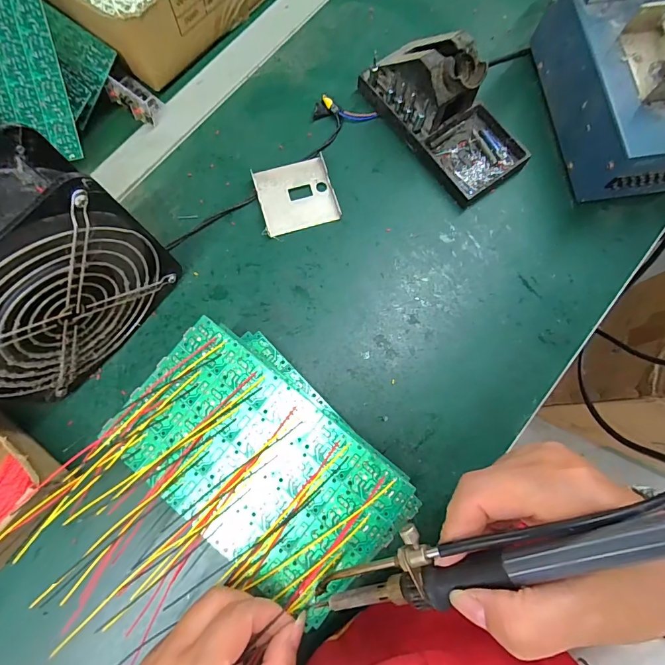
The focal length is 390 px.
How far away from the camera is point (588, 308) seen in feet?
1.149

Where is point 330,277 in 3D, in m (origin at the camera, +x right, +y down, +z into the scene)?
(-0.001, -0.049, 0.352)

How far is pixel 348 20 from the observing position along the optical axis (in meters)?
0.421

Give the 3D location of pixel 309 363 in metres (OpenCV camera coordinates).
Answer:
(-0.019, 0.027, 0.333)

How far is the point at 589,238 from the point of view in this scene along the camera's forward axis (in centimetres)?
36.7

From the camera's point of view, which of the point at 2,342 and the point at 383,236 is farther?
the point at 383,236

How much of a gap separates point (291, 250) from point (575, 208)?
10.53 inches

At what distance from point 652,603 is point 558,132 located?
0.388 meters

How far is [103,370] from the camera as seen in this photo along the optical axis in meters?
0.334

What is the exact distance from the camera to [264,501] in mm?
246

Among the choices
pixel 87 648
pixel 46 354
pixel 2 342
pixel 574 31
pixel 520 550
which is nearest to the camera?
pixel 520 550

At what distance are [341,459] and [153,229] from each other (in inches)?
10.45

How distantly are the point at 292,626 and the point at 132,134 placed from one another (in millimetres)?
431

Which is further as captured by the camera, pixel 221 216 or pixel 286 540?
pixel 221 216

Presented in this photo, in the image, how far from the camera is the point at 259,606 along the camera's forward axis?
0.209 meters

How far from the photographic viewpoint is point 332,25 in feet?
1.378

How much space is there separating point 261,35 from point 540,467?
476 mm

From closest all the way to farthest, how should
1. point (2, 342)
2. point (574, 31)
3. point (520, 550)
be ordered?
1. point (520, 550)
2. point (2, 342)
3. point (574, 31)

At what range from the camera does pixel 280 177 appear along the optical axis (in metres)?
0.371

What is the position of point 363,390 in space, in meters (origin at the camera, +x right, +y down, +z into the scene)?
(0.026, 0.048, 0.329)

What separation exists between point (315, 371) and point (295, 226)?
0.440 feet

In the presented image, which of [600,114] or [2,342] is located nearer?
[2,342]

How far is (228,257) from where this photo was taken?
0.357 meters
